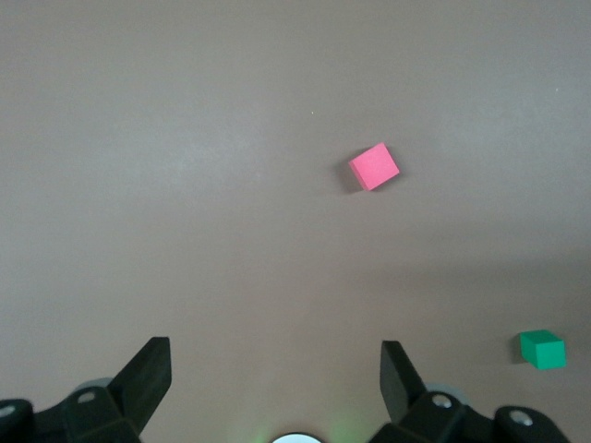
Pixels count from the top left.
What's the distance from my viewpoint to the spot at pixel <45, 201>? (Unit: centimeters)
69.0
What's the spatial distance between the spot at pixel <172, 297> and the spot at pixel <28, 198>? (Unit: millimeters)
339
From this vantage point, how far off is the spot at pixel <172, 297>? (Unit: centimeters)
70.3
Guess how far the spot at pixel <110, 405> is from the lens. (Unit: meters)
0.101
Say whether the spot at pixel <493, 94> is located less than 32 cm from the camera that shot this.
Nope.
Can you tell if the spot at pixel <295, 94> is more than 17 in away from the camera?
Yep.
